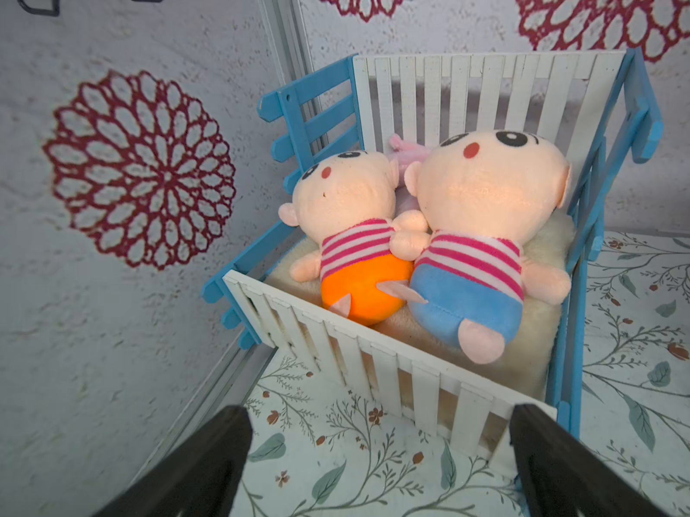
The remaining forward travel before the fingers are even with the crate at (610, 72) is 23.2 cm.
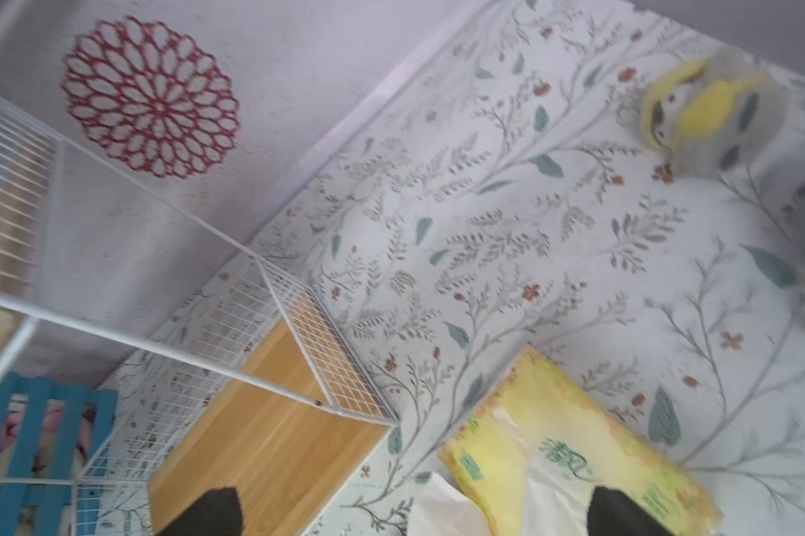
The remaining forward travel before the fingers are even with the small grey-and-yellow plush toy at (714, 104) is 19.3 cm.
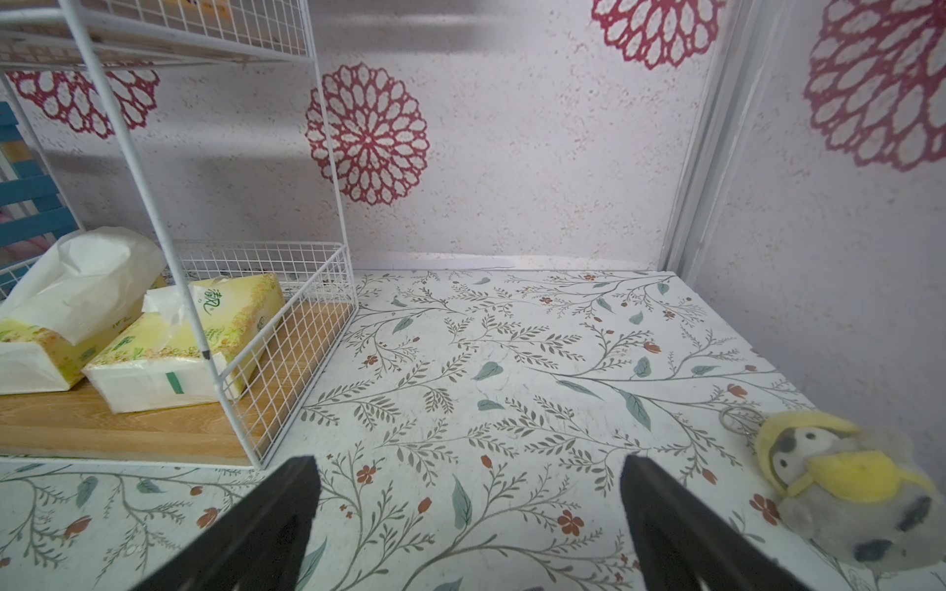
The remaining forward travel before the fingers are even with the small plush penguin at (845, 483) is 5.3 cm.
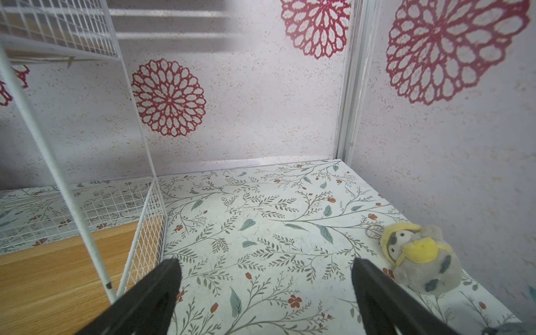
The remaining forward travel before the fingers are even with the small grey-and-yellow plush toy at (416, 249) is 8.7 cm.
